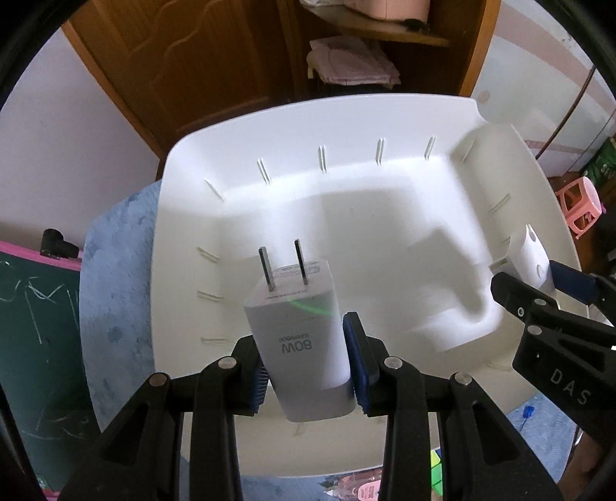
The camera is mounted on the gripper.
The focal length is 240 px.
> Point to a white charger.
x=298, y=339
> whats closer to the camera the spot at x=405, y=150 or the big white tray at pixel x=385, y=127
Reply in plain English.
Measured from the camera, the closer of the spot at x=405, y=150 and the big white tray at pixel x=385, y=127 is the big white tray at pixel x=385, y=127.
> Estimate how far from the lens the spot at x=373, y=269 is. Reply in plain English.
The scene depth at the spot at x=373, y=269 is 196 mm.
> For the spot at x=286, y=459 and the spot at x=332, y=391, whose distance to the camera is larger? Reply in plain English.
Given the spot at x=286, y=459 and the spot at x=332, y=391, the farther one from the lens is the spot at x=286, y=459.
